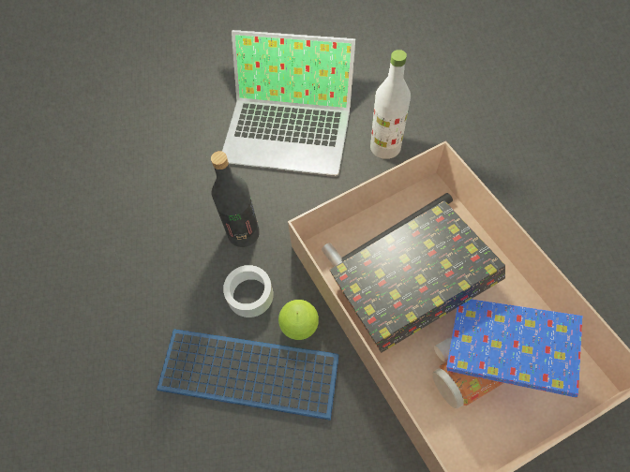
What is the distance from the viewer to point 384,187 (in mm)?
1207

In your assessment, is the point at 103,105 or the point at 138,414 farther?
the point at 103,105

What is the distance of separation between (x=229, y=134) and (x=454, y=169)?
0.567m

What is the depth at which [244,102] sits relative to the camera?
1.399 metres

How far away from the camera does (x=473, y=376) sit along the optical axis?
0.981m

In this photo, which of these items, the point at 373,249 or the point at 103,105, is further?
the point at 103,105

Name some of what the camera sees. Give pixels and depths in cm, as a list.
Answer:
- bottle (391, 110): 115.3 cm
- cylinder (443, 349): 105.5 cm
- keyboard (250, 374): 106.3 cm

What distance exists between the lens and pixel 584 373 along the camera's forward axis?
1.062m

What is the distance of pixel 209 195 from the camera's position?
1.282m

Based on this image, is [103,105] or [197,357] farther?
[103,105]

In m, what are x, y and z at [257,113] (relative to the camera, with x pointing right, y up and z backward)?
(-0.153, 0.323, -1.378)

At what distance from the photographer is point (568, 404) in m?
1.036

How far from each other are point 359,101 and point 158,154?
0.546 metres

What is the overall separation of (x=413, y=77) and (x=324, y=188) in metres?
0.424

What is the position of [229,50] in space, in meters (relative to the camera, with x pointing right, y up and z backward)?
(-0.249, 0.539, -1.507)

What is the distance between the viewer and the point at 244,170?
1.312 m

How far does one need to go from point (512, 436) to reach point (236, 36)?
1.073m

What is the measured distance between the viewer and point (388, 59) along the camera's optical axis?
1466 millimetres
